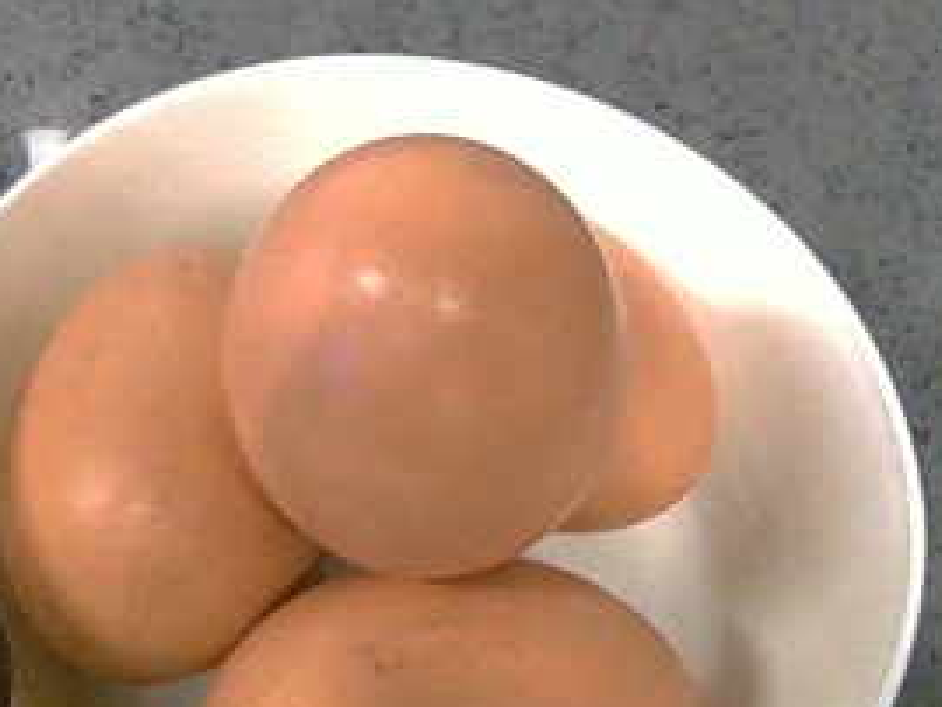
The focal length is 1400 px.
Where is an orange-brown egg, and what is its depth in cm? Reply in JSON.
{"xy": [425, 337], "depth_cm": 12.7}
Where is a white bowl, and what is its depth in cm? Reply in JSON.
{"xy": [775, 575], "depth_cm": 17.6}
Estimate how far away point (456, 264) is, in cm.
12.7
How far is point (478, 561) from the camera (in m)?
0.145
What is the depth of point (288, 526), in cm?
16.0
